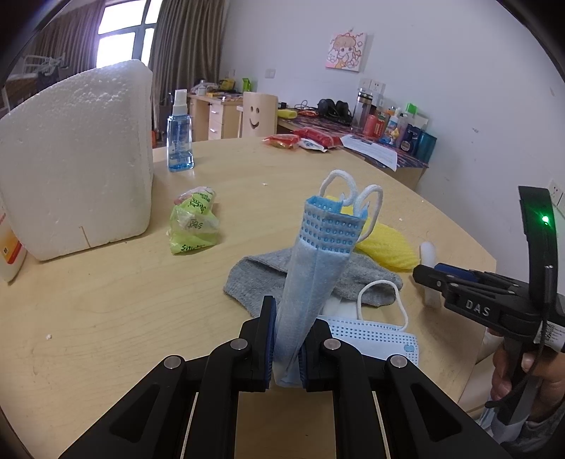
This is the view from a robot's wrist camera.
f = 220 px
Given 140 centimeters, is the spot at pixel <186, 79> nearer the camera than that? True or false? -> false
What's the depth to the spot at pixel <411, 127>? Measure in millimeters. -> 796 millimeters
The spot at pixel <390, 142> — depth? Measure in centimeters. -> 85.5 centimeters
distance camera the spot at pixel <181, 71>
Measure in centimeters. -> 215.0 centimeters
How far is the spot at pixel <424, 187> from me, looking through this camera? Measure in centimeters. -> 90.1 centimeters
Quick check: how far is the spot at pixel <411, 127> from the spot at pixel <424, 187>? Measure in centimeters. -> 30.5 centimeters
